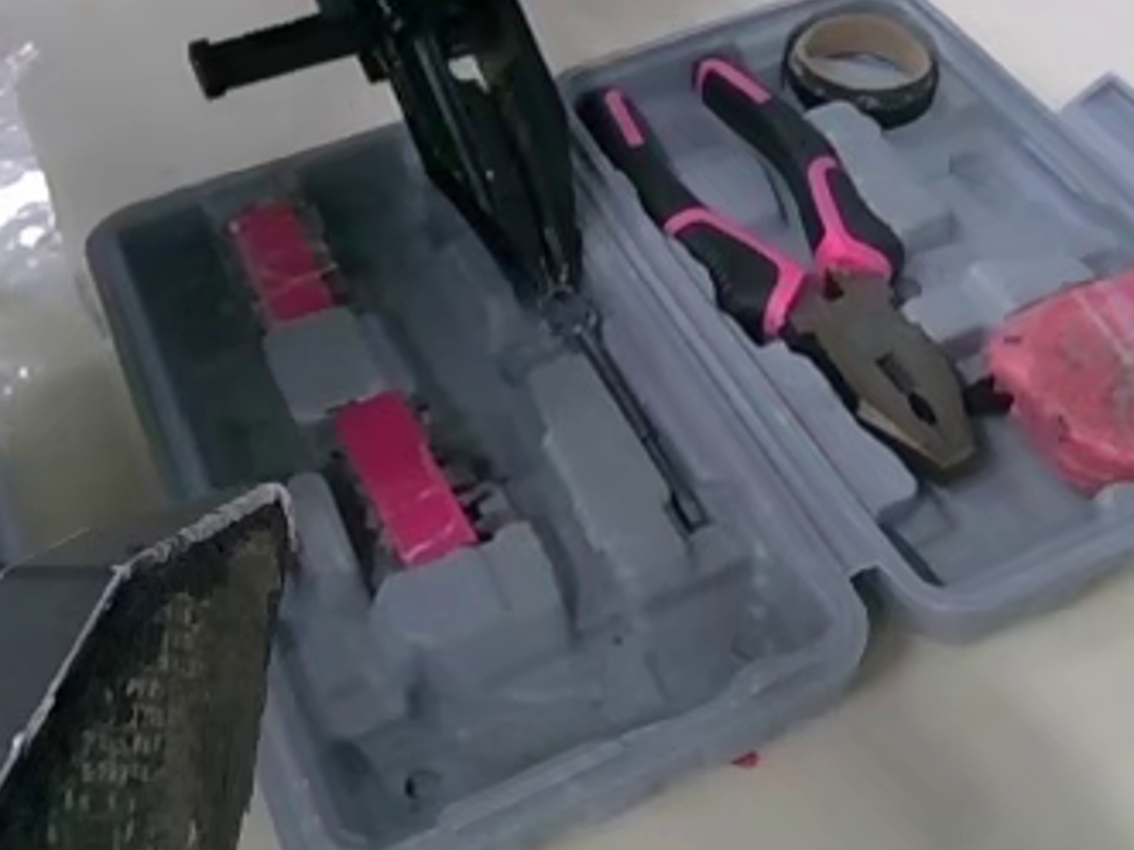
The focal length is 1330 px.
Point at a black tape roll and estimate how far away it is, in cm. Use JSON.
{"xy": [854, 59], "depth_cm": 37.6}
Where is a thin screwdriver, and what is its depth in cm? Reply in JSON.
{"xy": [632, 392], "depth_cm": 30.4}
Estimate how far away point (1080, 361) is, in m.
0.295
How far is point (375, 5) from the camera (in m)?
0.311
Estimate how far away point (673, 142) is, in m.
0.360
